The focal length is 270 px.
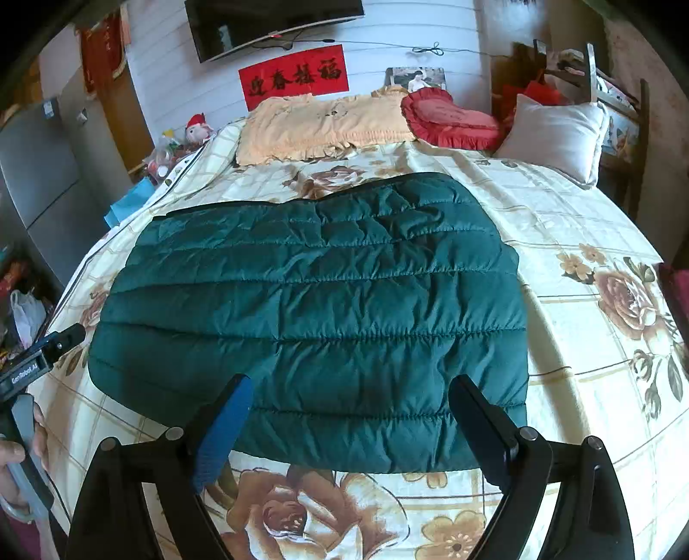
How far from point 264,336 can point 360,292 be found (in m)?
0.067

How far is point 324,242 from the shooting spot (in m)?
0.213

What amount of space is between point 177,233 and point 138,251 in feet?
0.232

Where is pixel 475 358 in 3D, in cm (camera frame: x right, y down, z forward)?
(7.4, 3.0, 13.9)

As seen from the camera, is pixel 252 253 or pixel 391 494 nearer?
pixel 391 494

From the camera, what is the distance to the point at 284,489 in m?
0.159

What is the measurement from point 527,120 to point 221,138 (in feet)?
3.722

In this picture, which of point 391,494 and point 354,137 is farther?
point 354,137

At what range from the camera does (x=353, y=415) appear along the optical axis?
5.50 inches

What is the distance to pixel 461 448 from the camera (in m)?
0.129

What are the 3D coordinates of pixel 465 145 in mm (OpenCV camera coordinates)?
(384, -518, 681)

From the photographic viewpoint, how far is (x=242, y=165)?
32.74 inches

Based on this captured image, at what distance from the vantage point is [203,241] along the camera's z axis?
22.6 centimetres

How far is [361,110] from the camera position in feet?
2.520

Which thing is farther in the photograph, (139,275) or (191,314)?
(139,275)

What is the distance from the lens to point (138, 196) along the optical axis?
770 mm

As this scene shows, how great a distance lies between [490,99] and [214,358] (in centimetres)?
135.3
